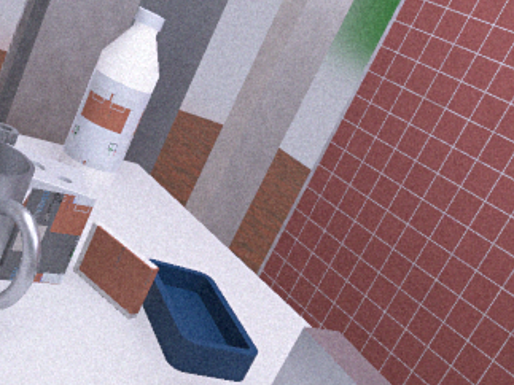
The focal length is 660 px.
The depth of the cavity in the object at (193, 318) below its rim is 1.7 centimetres.
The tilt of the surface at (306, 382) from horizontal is 90°.
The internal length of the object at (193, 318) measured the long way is 10.7 centimetres.
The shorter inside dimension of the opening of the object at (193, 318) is 5.1 centimetres.
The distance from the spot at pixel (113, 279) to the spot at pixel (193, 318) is 7.1 centimetres.
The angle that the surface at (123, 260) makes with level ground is 89°.
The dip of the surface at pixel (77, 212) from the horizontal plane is 90°.
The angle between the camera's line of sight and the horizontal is 12°.
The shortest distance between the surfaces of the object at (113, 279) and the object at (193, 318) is 1.1 centimetres.
